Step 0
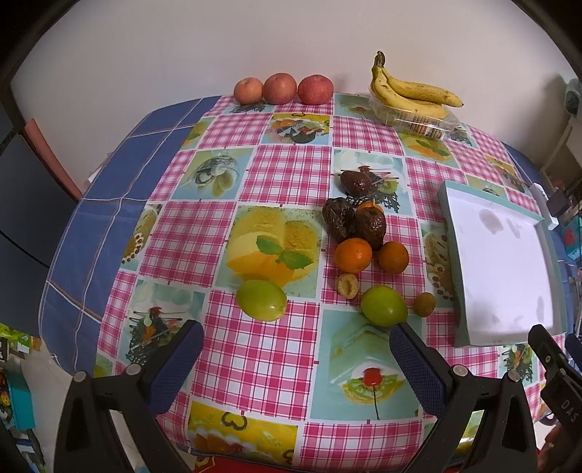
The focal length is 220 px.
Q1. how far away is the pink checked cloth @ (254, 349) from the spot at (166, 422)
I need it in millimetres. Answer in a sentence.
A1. A string stretched from the spot at (166, 422) to the pink checked cloth @ (254, 349) would measure 144 mm.

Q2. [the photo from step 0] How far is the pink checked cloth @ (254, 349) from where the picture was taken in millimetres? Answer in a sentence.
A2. Along the camera's viewing axis, the pink checked cloth @ (254, 349) is 209 mm out.

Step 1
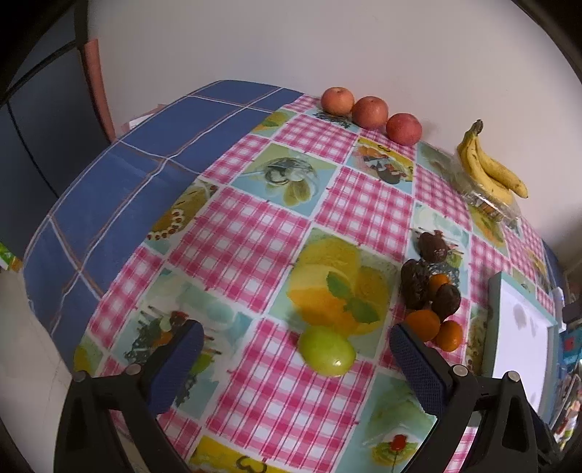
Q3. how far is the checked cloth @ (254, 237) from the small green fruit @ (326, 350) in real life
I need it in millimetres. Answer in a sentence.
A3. The segment joining the small green fruit @ (326, 350) and the checked cloth @ (254, 237) has a length of 142 mm.

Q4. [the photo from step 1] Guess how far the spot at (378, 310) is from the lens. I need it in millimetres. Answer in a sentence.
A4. The picture puts the spot at (378, 310) at a depth of 218 mm.

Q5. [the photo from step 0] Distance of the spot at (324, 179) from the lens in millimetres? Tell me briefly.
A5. The camera depth at the spot at (324, 179) is 302 mm.

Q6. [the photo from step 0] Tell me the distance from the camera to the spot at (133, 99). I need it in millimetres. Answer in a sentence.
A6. From where the picture was taken, the spot at (133, 99) is about 446 mm away.

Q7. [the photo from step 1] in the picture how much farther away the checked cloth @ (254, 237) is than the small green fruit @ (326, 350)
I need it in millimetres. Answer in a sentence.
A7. The depth gap between the small green fruit @ (326, 350) and the farther checked cloth @ (254, 237) is 80 mm.

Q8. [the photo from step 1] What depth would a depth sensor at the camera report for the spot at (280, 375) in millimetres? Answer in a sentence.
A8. From where the picture was taken, the spot at (280, 375) is about 179 mm away.

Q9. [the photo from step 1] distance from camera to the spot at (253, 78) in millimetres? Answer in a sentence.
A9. The camera is separated from the spot at (253, 78) by 467 mm.

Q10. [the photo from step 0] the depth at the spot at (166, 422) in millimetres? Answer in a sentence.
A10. The picture puts the spot at (166, 422) at a depth of 166 mm.

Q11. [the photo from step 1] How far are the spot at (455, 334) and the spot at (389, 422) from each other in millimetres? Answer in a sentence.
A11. The straight-line distance between the spot at (455, 334) and the spot at (389, 422) is 115 mm.

